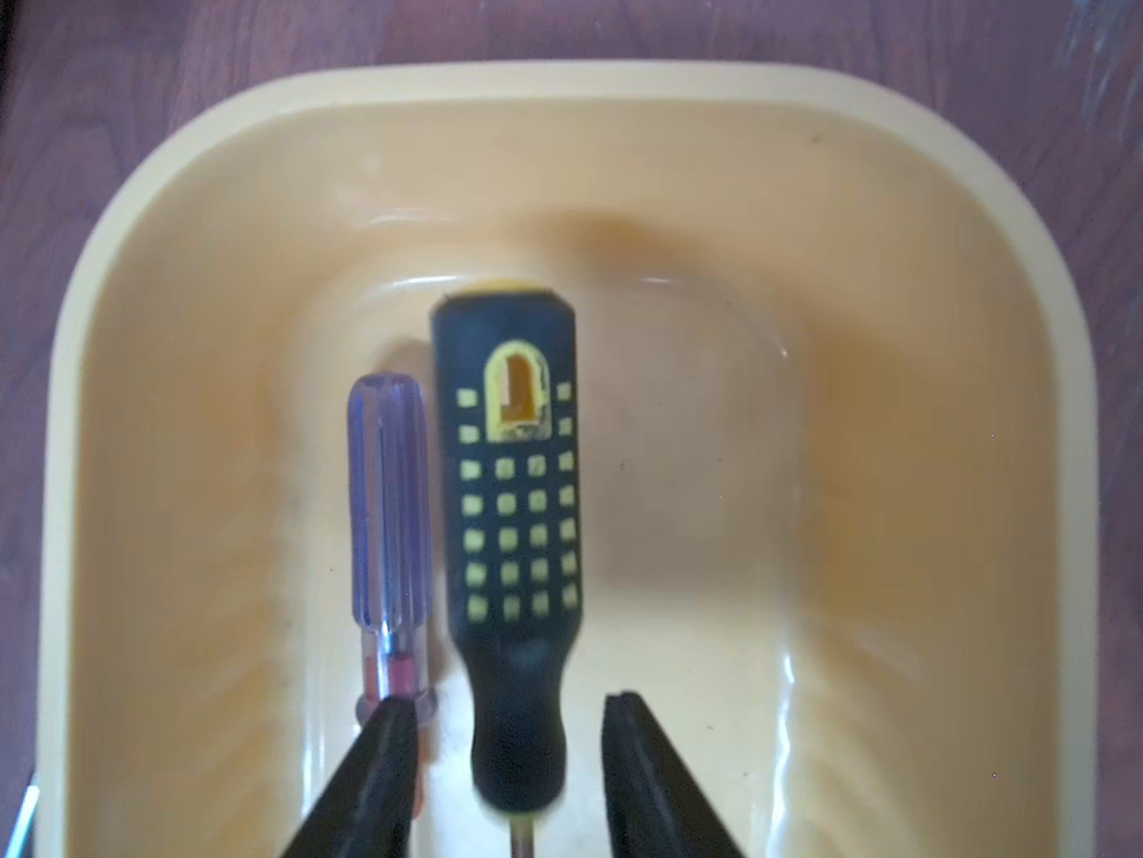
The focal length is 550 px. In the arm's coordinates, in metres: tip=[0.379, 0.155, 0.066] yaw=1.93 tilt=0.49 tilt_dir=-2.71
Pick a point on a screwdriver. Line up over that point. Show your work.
Screwdriver: pixel (505, 359)
Spot straight below the gripper: (518, 730)
Error right in the image ≈ -0.003 m
Error up in the image ≈ 0.059 m
Image right, in the arm's axes = (cos(yaw), sin(yaw)) = (cos(1.93), sin(1.93)) = (-0.352, 0.936)
Image up, in the arm's axes = (-sin(yaw), cos(yaw)) = (-0.936, -0.352)
Move = error right × image right + error up × image up = -0.003 × (-0.352, 0.936) + 0.059 × (-0.936, -0.352) = (-0.054, -0.024) m
Goal = tip + move = (0.379, 0.155) + (-0.054, -0.024) = (0.325, 0.131) m
Distance to move = √((-0.054)² + (-0.024)²) = 0.059 m
Lined up before the move (within 0.02 m)? 0.059 ≥ 0.02, so no
